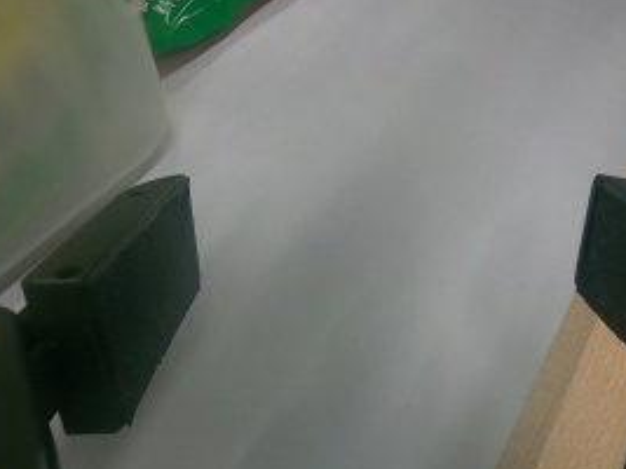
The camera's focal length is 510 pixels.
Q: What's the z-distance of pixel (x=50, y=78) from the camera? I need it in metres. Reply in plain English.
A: The camera sees pixel (x=50, y=78) at a depth of 0.131 metres.
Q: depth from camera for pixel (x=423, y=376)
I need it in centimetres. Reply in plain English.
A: In this image, the depth of pixel (x=423, y=376) is roughly 12.8 centimetres.
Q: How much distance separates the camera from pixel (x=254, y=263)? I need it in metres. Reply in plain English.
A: In camera coordinates, pixel (x=254, y=263) has a depth of 0.151 metres.
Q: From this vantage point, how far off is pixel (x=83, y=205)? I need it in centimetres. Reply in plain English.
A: Looking through the camera, pixel (x=83, y=205) is about 16.3 centimetres away.
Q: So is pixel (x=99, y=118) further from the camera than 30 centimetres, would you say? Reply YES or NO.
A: NO
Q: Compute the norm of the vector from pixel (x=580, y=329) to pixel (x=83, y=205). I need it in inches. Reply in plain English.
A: Taking depth into account, pixel (x=580, y=329) and pixel (x=83, y=205) are 5.9 inches apart.
